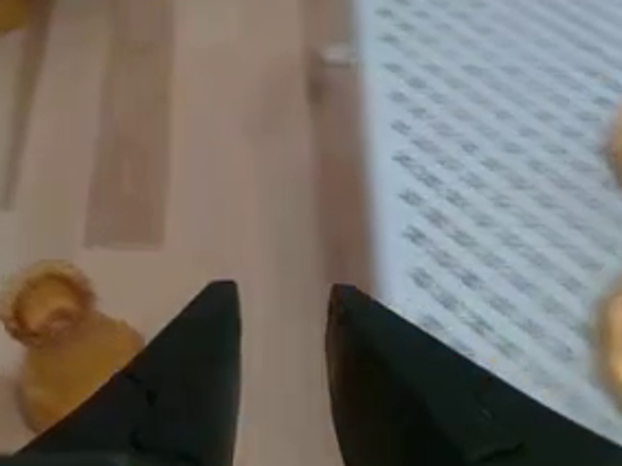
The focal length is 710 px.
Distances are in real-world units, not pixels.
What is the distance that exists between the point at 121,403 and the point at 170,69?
422 mm

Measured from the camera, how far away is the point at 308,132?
442mm

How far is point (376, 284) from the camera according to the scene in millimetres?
240

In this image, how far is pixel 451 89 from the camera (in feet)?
0.93

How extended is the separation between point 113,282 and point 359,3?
0.633 ft

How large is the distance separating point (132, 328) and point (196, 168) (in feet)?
0.36

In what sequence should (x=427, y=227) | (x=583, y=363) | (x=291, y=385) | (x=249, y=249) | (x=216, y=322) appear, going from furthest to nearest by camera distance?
(x=249, y=249) → (x=291, y=385) → (x=427, y=227) → (x=583, y=363) → (x=216, y=322)

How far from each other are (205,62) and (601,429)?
0.34 m

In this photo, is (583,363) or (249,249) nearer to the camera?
(583,363)

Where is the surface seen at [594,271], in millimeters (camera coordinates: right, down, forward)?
(91, 12, 247)

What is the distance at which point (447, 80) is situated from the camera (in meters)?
0.28

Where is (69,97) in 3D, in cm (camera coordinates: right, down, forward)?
(-15.8, -8.8, 44.3)

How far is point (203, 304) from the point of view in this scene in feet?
0.30

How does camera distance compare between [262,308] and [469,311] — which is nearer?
[469,311]

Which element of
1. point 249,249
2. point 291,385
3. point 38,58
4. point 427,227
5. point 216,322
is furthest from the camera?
point 38,58

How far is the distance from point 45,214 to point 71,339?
13.1 centimetres

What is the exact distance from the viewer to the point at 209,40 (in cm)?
47.8

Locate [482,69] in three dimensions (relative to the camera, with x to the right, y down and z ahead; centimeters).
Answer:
(6.7, -6.5, 29.0)

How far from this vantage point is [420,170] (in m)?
0.26

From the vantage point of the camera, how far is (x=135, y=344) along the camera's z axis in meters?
0.34

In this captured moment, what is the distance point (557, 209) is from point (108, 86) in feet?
0.99

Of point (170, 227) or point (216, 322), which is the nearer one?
point (216, 322)

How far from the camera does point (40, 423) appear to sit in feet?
1.06
